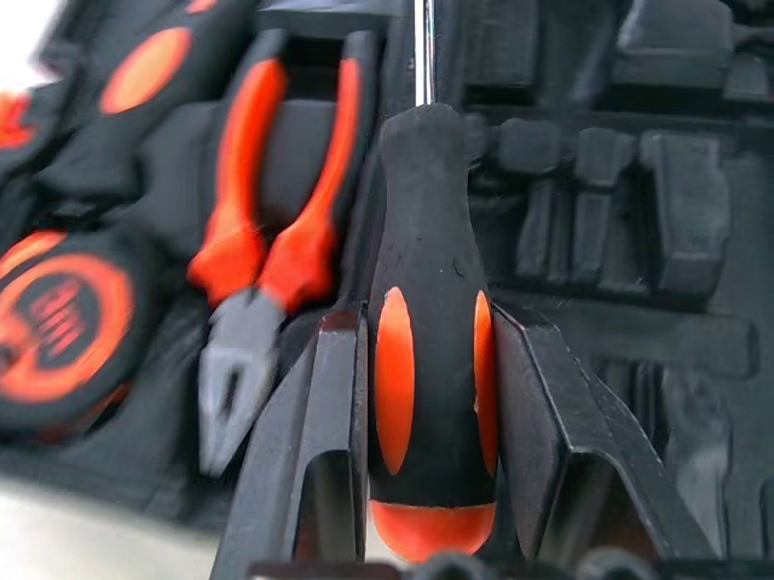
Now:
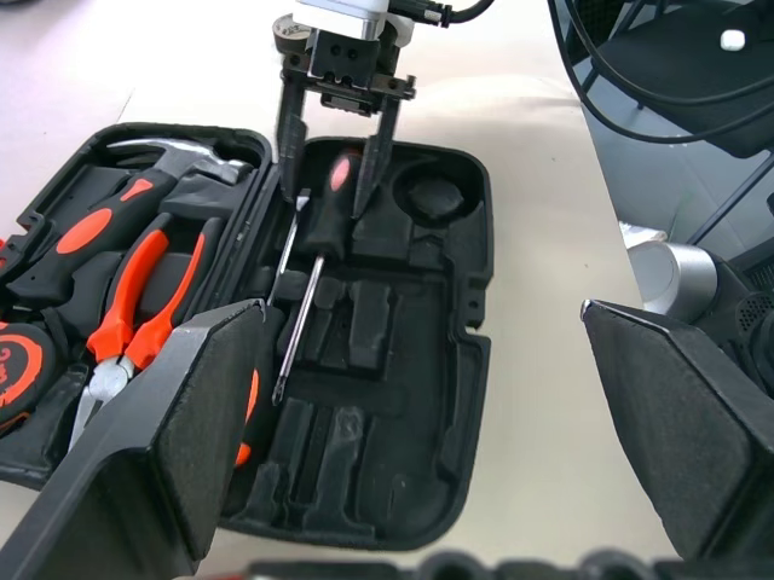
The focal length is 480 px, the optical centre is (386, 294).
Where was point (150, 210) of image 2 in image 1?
[244, 28]
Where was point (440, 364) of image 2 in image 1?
out of view
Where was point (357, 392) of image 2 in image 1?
[666, 334]
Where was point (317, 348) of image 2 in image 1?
[594, 261]
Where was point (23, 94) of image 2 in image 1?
out of view
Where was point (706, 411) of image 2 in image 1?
on the gripper
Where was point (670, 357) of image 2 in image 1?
on the gripper
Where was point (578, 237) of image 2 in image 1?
out of view
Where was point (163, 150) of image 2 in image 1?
out of view
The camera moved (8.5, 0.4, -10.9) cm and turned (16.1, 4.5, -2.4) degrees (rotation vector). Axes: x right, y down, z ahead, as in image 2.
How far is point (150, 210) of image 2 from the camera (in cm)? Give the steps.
Match in image 1: (244, 28)
Lens distortion: small
Without the rotation = (244, 28) rotated by (-16.1, -4.5, 2.4) degrees = (227, 174)
Disparity in x = 227 − 150 = 77 px
Pixels from centre = 227 − 386 = -159 px
Depth = (focal length × move right − pixels from centre × move ahead) / disparity = (480 × 8.5 − (-159) × (-10.9)) / 77 = (4080 − 1733.1) / 77 = 2346.9 / 77 = 30.5 cm
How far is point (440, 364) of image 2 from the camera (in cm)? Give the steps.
Match in image 1: out of view, so can't triangulate
Estimated depth ≈ 24.9 cm
